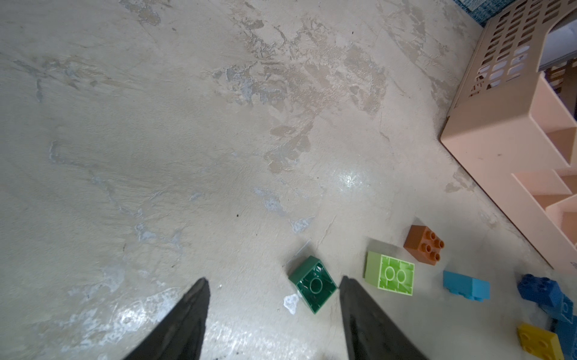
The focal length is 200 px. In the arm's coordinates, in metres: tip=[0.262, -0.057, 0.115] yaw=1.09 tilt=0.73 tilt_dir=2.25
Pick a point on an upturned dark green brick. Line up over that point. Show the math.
Upturned dark green brick: pixel (313, 285)
Going straight down, the gripper lands at: (243, 253)
Error right in the image ≈ 0.063 m
Error up in the image ≈ -0.028 m
Image right, in the arm's axes = (cos(yaw), sin(yaw)) = (cos(1.09), sin(1.09)) = (0.462, 0.887)
Image up, in the arm's axes = (-sin(yaw), cos(yaw)) = (-0.887, 0.462)
Move = error right × image right + error up × image up = 0.063 × (0.462, 0.887) + (-0.028) × (-0.887, 0.462) = (0.054, 0.043) m
Target = tip + move = (0.262, -0.057) + (0.054, 0.043) = (0.316, -0.014) m
Distance to move = √(0.054² + 0.043²) = 0.069 m
Lined up before moving (within 0.02 m)? 0.069 ≥ 0.02, so no
